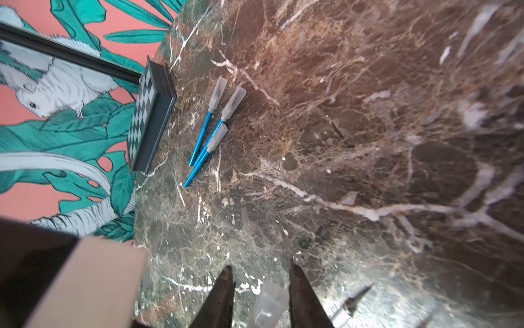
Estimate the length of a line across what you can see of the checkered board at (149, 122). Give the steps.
Real size ≈ 25.1 cm
Edges: (140, 170), (162, 65)
Size in pixels = √((162 − 140)² + (170 − 65)²) = 107 px
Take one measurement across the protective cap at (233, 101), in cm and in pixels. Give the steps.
Real size ≈ 4.8 cm
Edges: (222, 120), (242, 88)
Size in pixels = √((242 − 222)² + (120 − 88)²) = 38 px
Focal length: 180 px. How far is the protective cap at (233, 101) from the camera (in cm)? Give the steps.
Distance from the camera = focal length × real size / size in pixels = 180 × 4.8 / 38 = 22.7 cm
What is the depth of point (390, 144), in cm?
11.9
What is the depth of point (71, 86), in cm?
54.4
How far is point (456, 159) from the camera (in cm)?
9.8
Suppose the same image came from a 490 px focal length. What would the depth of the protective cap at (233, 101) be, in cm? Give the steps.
Distance from the camera = focal length × real size / size in pixels = 490 × 4.8 / 38 = 61.9 cm
